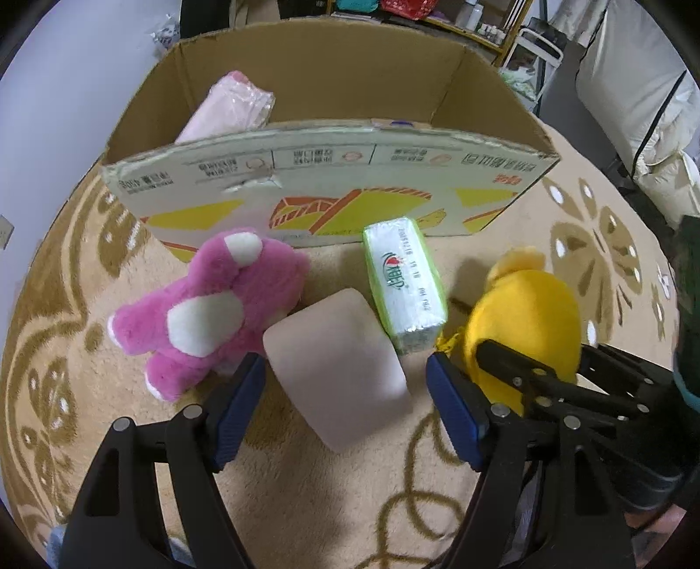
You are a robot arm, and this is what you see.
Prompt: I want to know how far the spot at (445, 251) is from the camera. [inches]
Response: 7.8

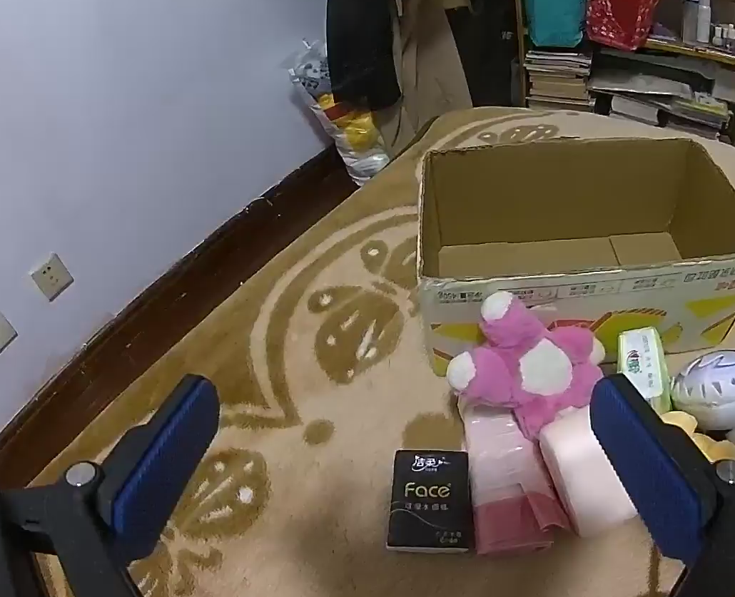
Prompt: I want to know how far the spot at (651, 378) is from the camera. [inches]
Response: 8.0

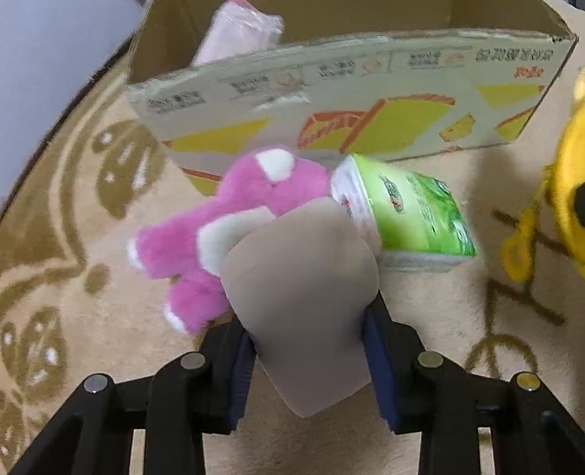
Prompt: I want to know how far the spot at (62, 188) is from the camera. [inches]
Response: 10.0

